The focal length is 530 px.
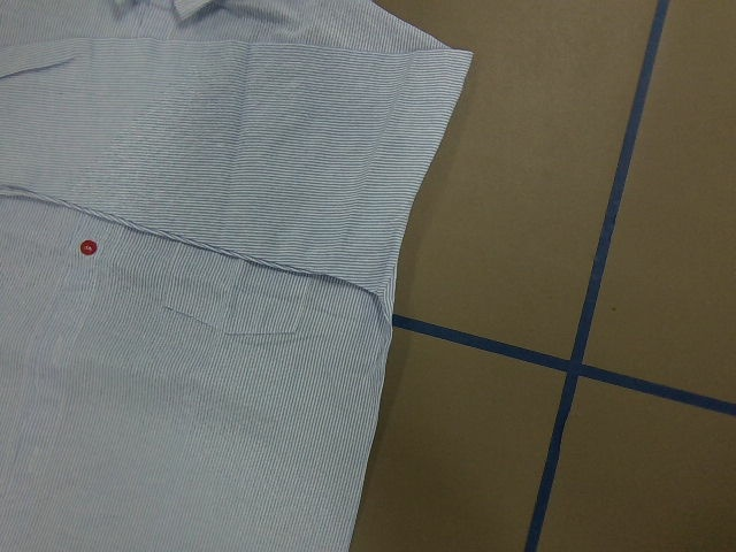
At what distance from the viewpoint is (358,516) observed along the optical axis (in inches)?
17.09

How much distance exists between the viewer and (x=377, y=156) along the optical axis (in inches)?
17.63

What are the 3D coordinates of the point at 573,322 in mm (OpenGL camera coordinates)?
(172, -41, -448)

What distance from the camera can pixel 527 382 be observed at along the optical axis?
17.46 inches

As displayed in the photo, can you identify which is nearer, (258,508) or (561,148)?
(258,508)

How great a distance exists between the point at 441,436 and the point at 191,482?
0.678 feet

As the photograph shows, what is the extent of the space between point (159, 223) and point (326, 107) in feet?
0.565

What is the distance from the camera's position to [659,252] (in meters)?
0.453

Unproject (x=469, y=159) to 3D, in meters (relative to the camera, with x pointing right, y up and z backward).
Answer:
(0.087, 0.099, -0.459)

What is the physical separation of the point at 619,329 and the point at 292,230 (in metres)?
0.287

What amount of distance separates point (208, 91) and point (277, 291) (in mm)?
183

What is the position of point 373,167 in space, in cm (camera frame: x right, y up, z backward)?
(0.3, 9.0, -44.7)

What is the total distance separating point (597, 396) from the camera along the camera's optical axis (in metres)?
0.443

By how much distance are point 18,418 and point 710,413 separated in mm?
572

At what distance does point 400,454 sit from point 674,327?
25.4 cm

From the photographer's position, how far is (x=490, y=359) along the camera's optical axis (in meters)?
0.445

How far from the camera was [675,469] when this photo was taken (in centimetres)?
43.8

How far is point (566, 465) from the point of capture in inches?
17.25

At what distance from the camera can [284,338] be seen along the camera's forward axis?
0.441 m
